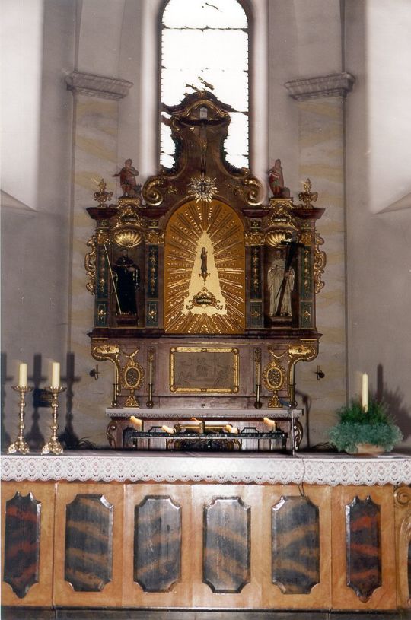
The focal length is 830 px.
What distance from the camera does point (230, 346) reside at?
10.6 meters

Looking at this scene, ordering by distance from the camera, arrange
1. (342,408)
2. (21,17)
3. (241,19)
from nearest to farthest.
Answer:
(342,408), (21,17), (241,19)

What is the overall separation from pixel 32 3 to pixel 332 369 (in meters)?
6.10

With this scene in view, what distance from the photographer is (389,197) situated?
10.3 m

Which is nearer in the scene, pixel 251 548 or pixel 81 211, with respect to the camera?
pixel 251 548

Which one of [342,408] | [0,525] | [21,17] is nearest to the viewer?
[0,525]

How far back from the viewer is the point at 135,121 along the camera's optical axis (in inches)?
455

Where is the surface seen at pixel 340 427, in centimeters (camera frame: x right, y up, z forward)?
(103, -90, 634)

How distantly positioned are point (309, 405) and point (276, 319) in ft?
4.22

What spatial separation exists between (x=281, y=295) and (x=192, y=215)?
1572 mm

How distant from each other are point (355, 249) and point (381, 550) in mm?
5747

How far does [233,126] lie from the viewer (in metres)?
11.8

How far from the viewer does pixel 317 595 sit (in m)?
5.88

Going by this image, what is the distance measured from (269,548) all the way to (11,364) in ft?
16.2

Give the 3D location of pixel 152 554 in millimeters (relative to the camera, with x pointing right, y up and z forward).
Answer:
(-379, -1750, 5934)

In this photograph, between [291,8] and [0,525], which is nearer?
[0,525]

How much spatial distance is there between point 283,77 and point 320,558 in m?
7.63

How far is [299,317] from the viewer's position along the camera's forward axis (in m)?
10.7

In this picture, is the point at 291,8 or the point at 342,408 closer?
the point at 342,408

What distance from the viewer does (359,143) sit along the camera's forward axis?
11016 mm

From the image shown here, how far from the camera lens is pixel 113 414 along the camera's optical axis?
10250 millimetres

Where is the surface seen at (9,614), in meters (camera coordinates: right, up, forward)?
(-1.38, -2.15, 5.84)

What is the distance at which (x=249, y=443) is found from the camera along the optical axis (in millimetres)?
10203
